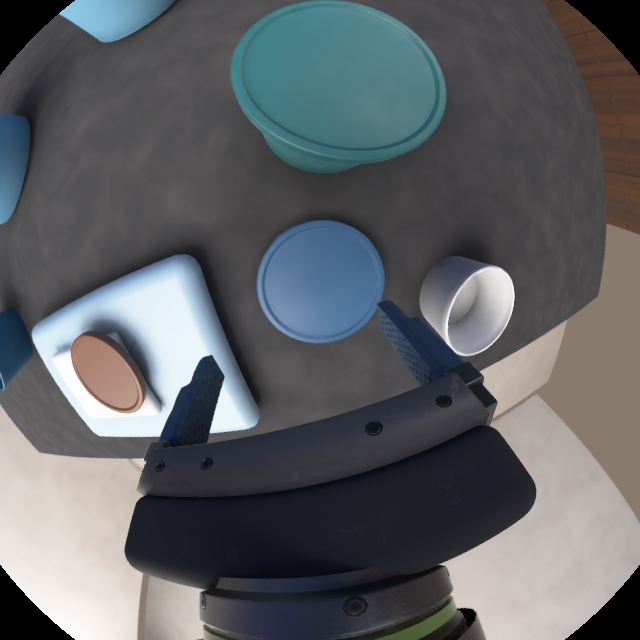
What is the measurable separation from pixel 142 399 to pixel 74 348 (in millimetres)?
89

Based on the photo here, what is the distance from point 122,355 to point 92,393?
9.0cm

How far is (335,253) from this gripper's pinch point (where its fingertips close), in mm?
89

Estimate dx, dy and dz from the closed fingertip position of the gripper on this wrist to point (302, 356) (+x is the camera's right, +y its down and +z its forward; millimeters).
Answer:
(-2, 23, 94)

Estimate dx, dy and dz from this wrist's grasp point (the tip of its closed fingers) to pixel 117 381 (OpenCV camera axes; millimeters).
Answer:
(-178, 44, 17)

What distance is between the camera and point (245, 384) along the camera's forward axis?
0.771ft

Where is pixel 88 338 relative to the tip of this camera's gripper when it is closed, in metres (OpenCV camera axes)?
(-0.190, 0.002, -0.007)

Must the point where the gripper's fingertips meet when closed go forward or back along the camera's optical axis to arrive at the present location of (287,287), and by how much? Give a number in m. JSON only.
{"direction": "forward", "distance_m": 0.053}

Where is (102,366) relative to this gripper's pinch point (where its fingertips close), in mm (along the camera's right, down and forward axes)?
(-189, 29, 8)

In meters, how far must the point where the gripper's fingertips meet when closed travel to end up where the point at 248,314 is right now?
0.086

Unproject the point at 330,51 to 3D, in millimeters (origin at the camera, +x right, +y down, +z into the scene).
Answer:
(5, -134, 67)

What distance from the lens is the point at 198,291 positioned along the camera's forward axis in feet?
0.580

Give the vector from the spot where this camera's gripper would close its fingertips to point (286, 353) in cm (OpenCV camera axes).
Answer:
(-1.8, 2.0, 9.0)

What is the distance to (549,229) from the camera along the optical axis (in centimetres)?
21.6

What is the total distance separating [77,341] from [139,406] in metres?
0.089

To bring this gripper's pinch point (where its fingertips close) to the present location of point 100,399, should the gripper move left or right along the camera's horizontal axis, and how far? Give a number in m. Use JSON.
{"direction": "left", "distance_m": 0.222}

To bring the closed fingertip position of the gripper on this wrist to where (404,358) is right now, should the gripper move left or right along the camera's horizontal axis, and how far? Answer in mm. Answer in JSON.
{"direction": "right", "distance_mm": 60}

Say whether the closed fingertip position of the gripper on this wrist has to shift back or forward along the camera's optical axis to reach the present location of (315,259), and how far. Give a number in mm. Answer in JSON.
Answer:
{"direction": "forward", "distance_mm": 46}

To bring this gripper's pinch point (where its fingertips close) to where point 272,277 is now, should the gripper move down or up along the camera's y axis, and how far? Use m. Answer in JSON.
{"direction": "up", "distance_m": 0.050}

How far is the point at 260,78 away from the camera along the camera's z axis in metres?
0.072
